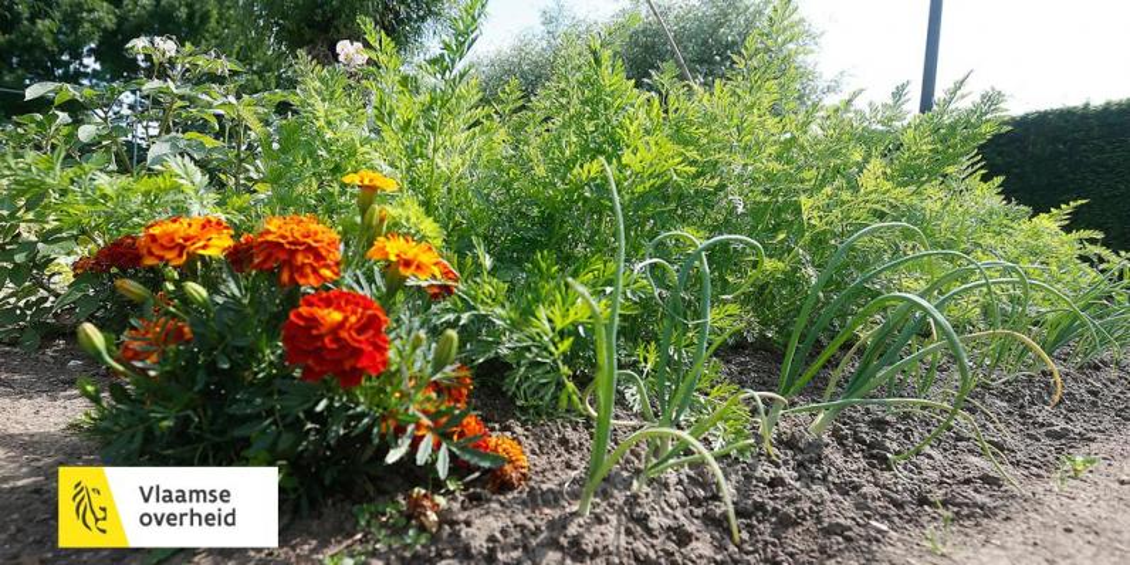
The width across the red marigold flower @ (x=337, y=337) works out to 5.3 cm.
